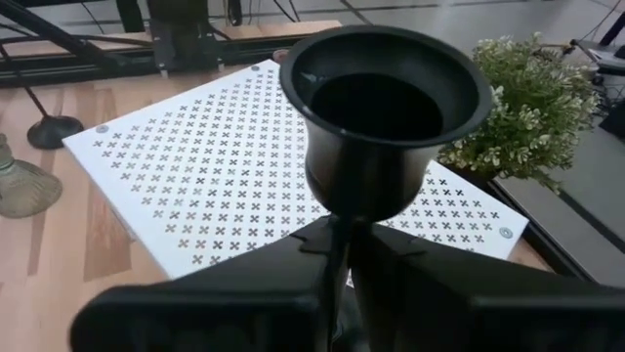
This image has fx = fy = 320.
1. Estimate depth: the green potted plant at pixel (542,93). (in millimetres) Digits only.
331
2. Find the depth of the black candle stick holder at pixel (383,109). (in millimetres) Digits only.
88
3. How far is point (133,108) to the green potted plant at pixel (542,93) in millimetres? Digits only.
583
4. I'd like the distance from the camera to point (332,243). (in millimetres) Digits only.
70
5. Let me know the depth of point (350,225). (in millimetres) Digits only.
84
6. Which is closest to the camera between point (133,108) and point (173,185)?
point (173,185)
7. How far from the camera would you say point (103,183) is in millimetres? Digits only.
237
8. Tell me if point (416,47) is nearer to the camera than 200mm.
Yes.
